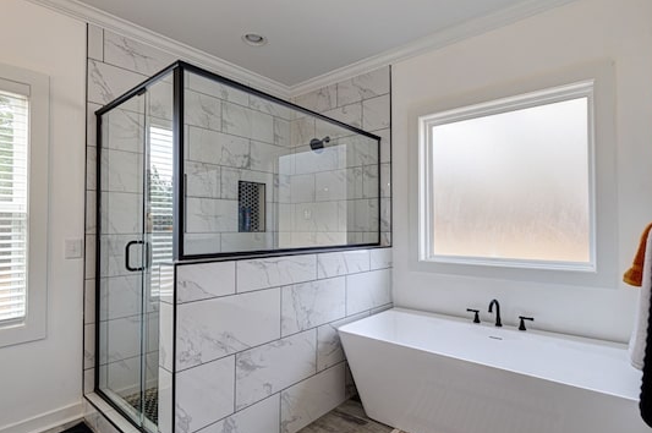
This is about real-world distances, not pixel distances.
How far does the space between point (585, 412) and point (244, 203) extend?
2.01 meters

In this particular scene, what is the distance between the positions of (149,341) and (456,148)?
2.48 m

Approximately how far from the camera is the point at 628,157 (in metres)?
1.97

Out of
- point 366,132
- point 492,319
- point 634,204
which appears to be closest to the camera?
point 634,204

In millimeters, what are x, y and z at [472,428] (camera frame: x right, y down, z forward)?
(773, 1114, 1833)

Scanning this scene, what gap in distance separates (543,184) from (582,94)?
23.7 inches

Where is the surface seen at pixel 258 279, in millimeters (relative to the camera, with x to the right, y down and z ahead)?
(-367, 350, 2023)

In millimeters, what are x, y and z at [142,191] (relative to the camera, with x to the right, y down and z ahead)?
(-1104, -151, 2260)

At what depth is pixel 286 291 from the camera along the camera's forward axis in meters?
2.17

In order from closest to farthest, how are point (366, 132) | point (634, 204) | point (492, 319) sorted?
1. point (634, 204)
2. point (492, 319)
3. point (366, 132)

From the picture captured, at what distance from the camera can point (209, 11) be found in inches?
99.8

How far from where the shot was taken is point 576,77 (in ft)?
7.03

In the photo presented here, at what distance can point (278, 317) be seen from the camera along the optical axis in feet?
6.95

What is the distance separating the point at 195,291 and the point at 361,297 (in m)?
1.32

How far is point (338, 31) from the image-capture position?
273 cm

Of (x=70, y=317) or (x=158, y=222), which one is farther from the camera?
(x=70, y=317)

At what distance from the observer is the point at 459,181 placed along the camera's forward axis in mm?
2794

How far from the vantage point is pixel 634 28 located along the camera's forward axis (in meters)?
1.96

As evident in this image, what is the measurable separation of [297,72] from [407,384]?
9.37 feet

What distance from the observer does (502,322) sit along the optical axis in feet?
7.85

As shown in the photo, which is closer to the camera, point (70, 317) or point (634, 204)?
point (634, 204)

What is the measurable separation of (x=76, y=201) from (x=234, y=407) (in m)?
1.72

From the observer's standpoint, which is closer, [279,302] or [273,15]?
[279,302]
